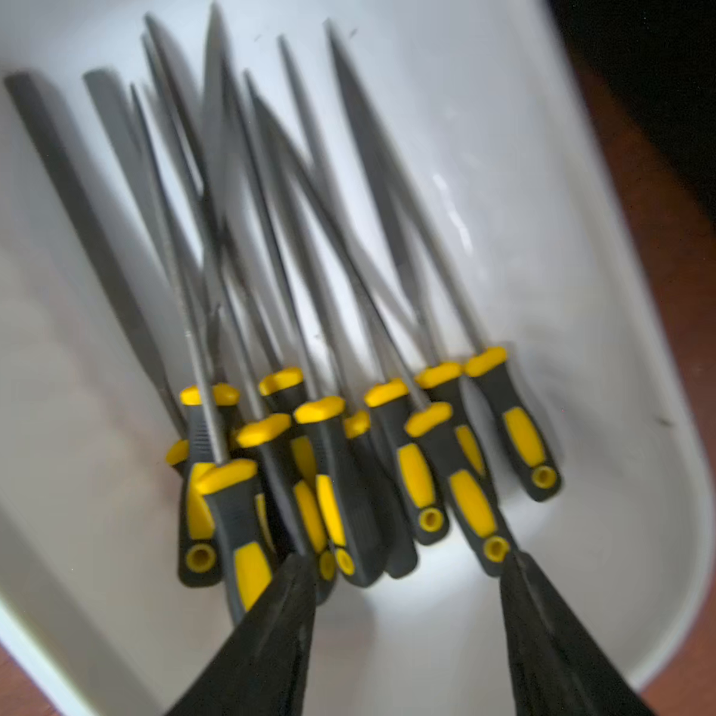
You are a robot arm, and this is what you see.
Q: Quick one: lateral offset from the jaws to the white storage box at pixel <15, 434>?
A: Left by 106 millimeters.
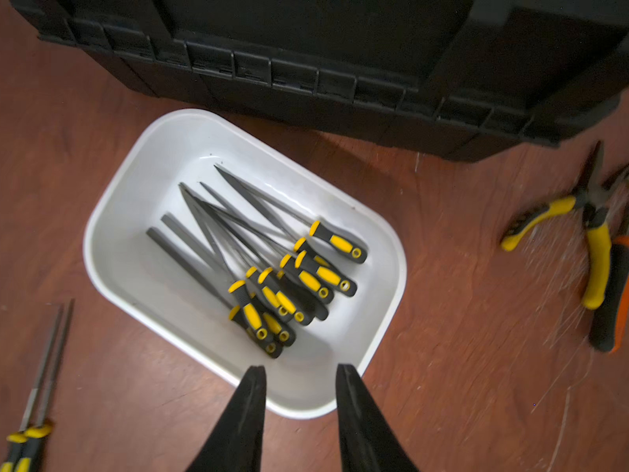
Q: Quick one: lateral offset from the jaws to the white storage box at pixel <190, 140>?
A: Left by 112 millimeters.
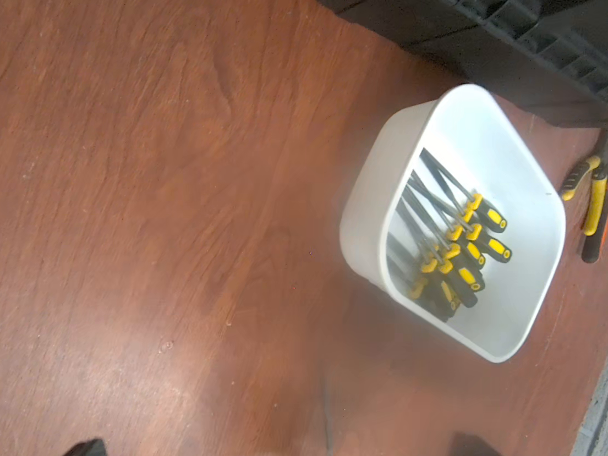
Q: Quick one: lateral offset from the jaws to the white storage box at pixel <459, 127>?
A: Right by 160 millimeters.
